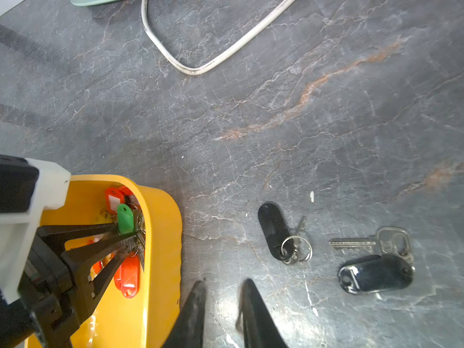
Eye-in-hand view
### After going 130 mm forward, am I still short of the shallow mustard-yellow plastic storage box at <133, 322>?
no

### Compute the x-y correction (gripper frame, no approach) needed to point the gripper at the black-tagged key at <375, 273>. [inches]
right by 4.5 in, down by 1.7 in

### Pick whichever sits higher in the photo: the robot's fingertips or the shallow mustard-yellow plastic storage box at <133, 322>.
the robot's fingertips

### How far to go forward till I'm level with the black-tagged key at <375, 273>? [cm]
3.9 cm

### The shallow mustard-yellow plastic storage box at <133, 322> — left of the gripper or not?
yes

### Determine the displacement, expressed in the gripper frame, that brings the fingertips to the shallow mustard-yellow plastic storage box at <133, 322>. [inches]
left by 4.3 in, down by 6.5 in, forward by 2.8 in

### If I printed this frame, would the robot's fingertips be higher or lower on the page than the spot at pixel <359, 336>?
higher

